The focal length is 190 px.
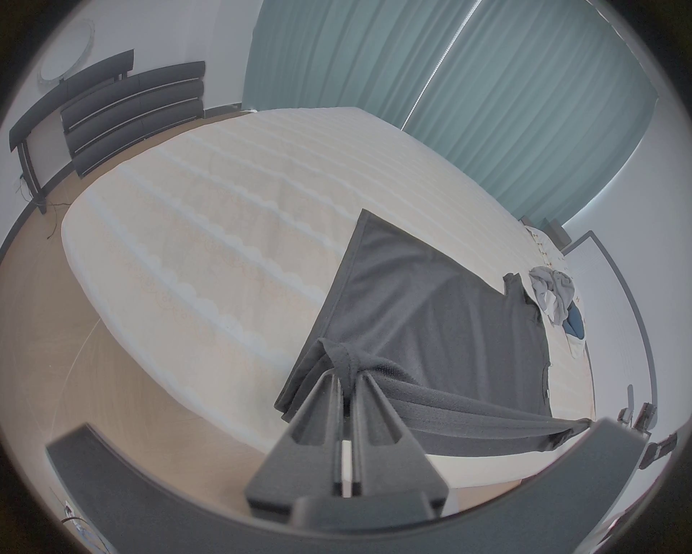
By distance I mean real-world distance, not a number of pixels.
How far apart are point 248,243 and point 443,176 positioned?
0.830 meters

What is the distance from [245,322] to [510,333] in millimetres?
460

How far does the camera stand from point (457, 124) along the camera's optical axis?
1007mm

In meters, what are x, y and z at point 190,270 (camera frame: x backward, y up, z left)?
(-0.161, 0.007, 0.161)

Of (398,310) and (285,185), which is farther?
(285,185)

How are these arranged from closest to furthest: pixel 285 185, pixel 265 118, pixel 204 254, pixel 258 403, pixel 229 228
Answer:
pixel 258 403 → pixel 204 254 → pixel 229 228 → pixel 285 185 → pixel 265 118

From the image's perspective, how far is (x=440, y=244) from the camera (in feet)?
1.177

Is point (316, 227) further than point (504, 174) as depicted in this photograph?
No

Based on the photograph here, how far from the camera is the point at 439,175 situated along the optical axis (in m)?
0.666

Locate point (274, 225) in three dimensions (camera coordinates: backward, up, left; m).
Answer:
(-0.233, 0.068, 0.092)

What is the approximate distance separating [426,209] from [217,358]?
482 mm

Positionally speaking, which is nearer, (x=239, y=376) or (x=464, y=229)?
(x=239, y=376)

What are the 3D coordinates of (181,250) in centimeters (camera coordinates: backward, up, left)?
(-16.6, 3.0, 18.2)

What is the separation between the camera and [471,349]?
0.239m

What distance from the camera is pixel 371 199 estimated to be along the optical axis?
1.148ft

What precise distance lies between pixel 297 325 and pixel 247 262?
89mm

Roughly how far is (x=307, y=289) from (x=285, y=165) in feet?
0.857

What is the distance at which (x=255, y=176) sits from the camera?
27.0 centimetres

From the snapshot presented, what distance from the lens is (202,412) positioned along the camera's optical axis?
0.111 m

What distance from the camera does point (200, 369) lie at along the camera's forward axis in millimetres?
124

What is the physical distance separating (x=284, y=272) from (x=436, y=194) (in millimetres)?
531

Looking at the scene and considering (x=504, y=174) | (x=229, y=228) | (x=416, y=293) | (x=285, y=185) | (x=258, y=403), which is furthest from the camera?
(x=504, y=174)

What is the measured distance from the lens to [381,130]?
76.2 centimetres
